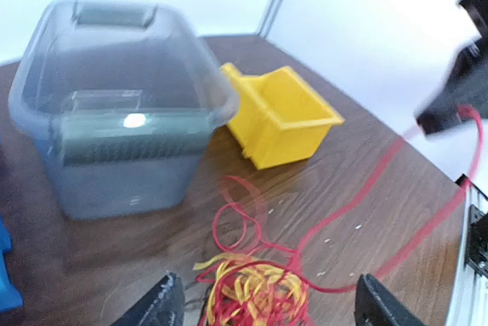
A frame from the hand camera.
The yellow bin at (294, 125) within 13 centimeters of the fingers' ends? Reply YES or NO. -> NO
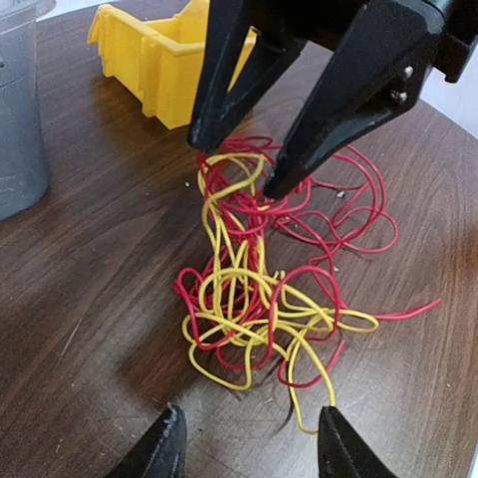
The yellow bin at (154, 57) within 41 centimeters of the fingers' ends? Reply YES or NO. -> YES
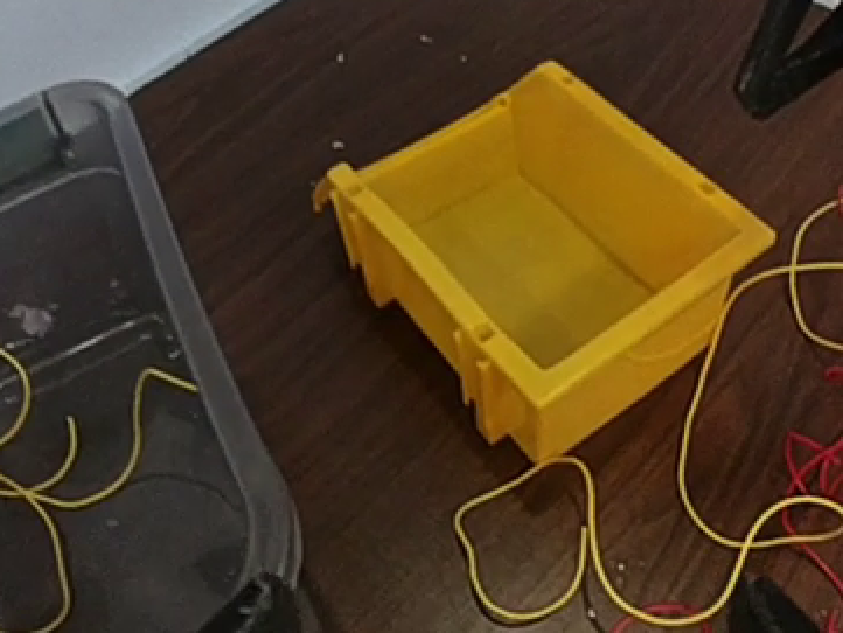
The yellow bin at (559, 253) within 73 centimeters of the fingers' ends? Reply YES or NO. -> YES
